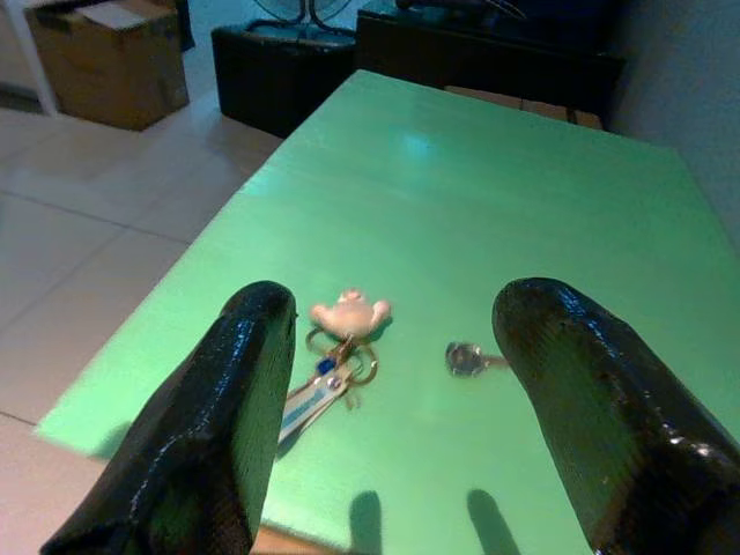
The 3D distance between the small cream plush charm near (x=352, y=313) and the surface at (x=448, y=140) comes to 33.5 centimeters.
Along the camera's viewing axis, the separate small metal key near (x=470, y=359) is 30.6 centimeters out.
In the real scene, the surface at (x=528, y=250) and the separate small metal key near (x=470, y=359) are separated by 14.8 centimeters, point to point.
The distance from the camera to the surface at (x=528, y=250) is 41.0 centimeters.
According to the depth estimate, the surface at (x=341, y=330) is 29.6 centimeters from the camera.
